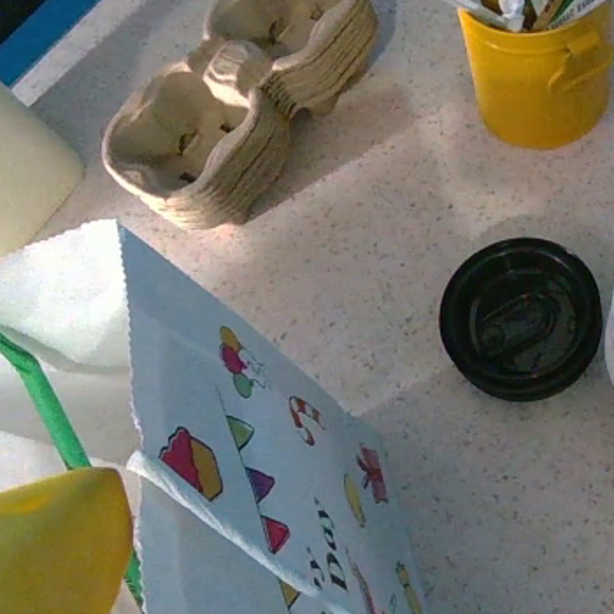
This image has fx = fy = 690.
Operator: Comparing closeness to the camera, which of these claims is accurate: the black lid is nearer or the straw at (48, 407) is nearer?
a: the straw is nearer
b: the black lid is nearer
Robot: a
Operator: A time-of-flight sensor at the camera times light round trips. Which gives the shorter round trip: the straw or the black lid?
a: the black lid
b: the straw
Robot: b
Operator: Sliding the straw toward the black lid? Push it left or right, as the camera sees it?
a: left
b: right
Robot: b
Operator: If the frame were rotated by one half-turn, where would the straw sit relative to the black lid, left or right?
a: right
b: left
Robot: a
